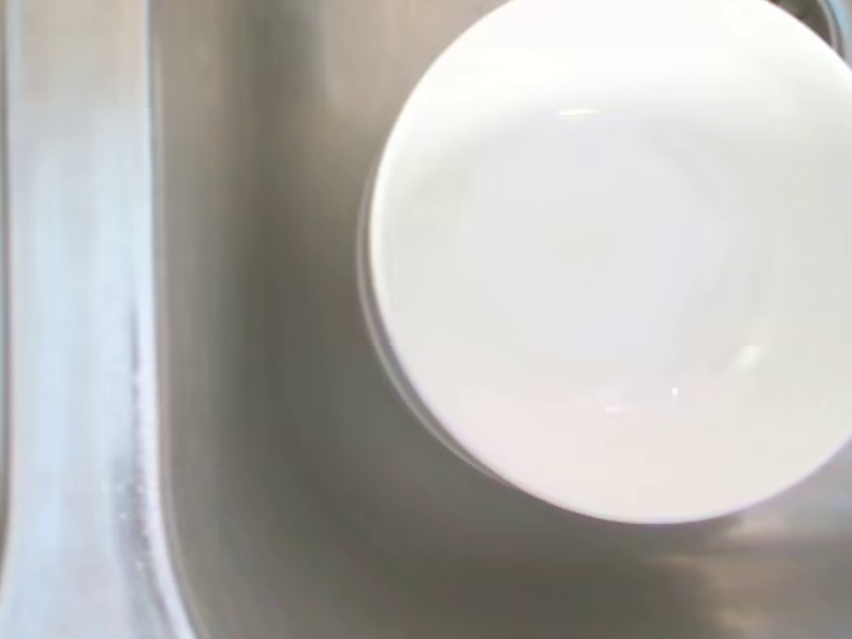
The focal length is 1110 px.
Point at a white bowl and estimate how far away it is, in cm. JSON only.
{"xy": [645, 238], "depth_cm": 32.6}
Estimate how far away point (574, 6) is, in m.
0.31
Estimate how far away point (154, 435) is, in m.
0.21
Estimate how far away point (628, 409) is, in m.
0.31
